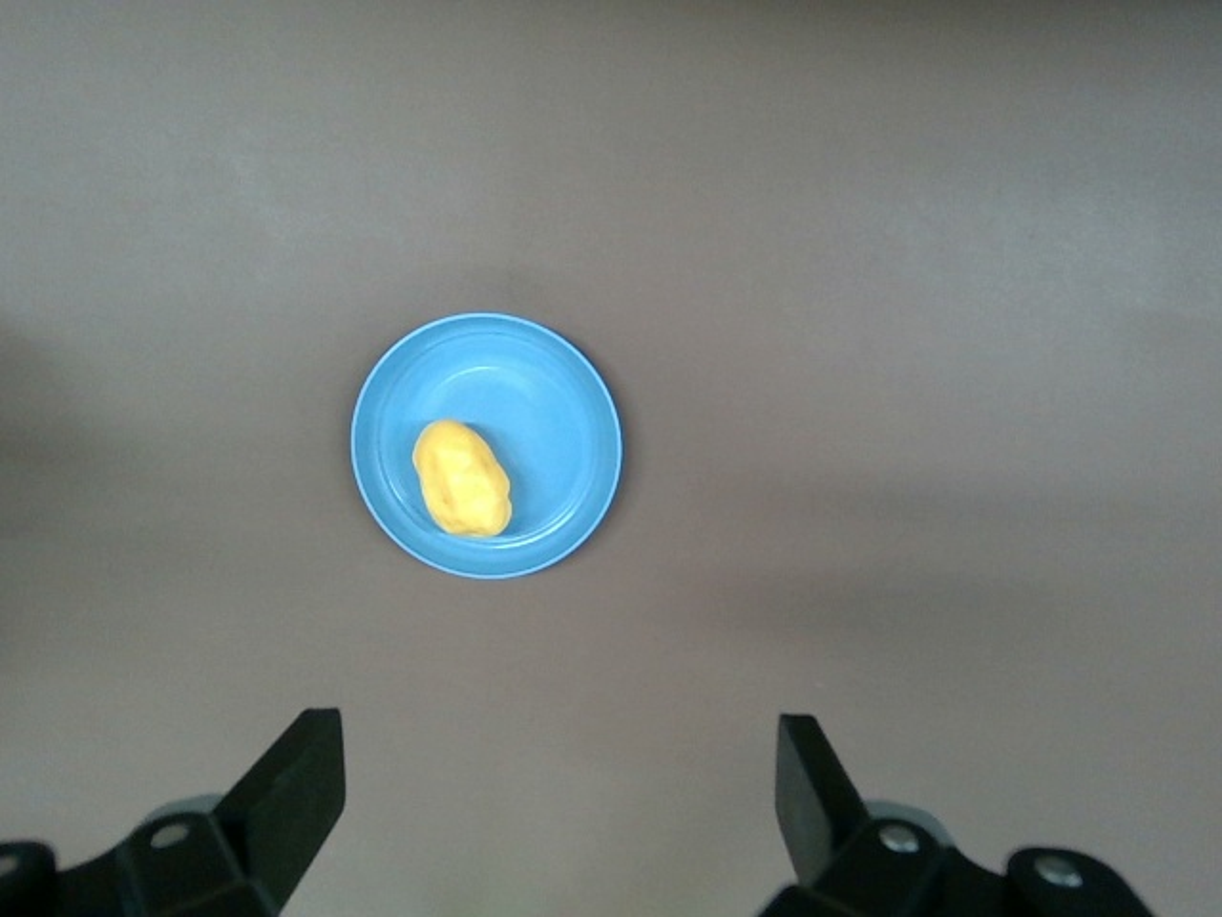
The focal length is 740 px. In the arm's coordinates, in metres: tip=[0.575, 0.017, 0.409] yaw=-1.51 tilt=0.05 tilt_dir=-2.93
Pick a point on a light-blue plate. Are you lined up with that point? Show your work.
Light-blue plate: pixel (499, 373)
Going straight down, the gripper lands at: (591, 453)
Offset right in the image ≈ -0.069 m
Offset up in the image ≈ 0.059 m
Image right, in the arm's axes = (cos(yaw), sin(yaw)) = (cos(-1.51), sin(-1.51)) = (0.061, -0.998)
Image up, in the arm's axes = (-sin(yaw), cos(yaw)) = (0.998, 0.061)
Move = offset right × image right + offset up × image up = -0.069 × (0.061, -0.998) + 0.059 × (0.998, 0.061) = (0.055, 0.072) m
New position = tip + move = (0.575, 0.017) + (0.055, 0.072) = (0.630, 0.089) m
Distance to move = √(0.055² + 0.072²) = 0.091 m
Lined up (within 0.02 m)? 0.091 ≥ 0.02, so no
